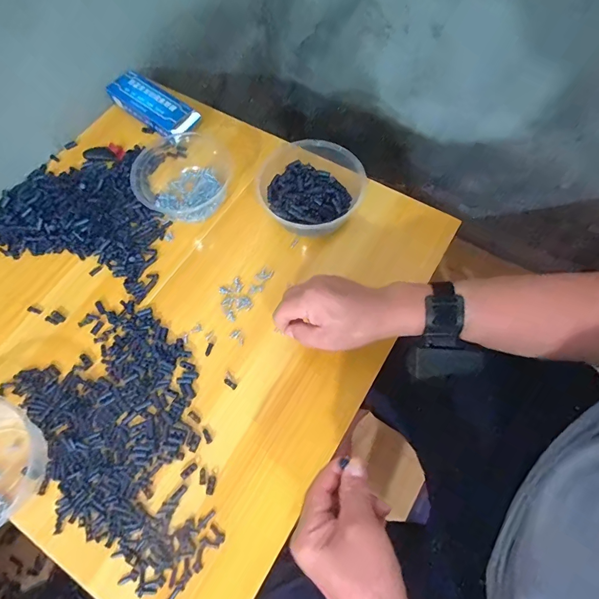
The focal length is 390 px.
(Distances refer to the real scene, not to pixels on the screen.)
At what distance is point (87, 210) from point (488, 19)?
61.2 centimetres

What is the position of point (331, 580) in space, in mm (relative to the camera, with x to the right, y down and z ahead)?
(23, 204, 282)

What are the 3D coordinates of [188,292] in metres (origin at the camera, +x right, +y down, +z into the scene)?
(-0.144, -0.010, 0.507)

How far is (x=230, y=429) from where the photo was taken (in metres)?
0.44

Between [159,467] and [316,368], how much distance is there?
205mm

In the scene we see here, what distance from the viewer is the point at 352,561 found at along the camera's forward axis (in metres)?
0.28

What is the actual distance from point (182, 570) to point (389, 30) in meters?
0.83

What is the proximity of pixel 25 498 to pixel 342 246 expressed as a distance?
484 mm

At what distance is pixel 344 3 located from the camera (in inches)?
26.34

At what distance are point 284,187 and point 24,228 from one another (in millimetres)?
362

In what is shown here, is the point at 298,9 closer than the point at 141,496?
No

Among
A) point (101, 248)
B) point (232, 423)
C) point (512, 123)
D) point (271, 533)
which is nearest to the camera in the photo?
point (271, 533)

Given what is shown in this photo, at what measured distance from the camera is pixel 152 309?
495 mm

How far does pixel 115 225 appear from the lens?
0.53 metres

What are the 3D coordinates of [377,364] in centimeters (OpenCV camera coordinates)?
(9.0, 7.4, 44.6)

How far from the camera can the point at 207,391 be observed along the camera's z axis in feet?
1.50

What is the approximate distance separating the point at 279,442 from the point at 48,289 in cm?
36.3

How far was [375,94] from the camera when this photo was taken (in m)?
0.81

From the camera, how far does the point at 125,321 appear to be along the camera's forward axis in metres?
0.49

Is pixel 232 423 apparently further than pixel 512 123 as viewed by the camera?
No

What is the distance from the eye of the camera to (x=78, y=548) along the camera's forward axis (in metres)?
0.40

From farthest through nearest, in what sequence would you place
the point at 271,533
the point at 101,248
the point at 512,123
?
the point at 512,123, the point at 101,248, the point at 271,533

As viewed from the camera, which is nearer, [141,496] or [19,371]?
[141,496]
